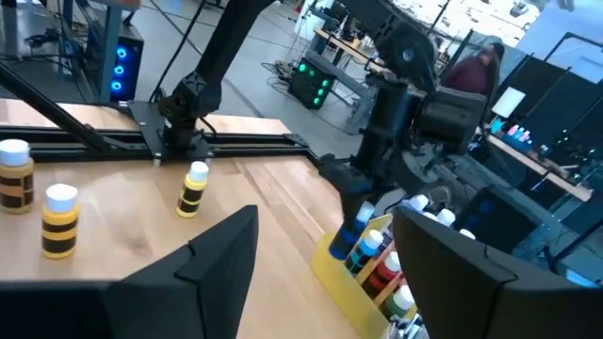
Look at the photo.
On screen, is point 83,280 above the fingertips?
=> no
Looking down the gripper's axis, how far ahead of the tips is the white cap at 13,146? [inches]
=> 9.9 inches
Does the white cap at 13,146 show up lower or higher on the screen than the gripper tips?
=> higher
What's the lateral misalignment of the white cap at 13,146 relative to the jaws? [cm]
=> 35.3 centimeters to the left
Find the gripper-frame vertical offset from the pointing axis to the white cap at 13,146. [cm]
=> 4.9 centimeters down
